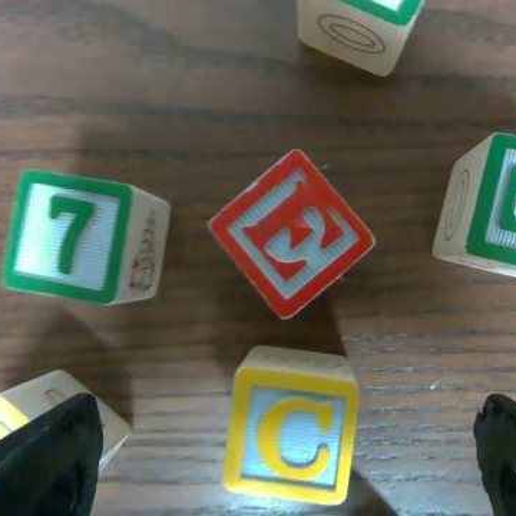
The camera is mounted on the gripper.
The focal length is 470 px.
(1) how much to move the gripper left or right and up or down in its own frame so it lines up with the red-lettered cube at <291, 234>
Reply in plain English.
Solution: The gripper should go 3 mm right and 29 mm up.
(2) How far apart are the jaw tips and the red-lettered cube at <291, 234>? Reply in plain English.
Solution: It's 42 mm.
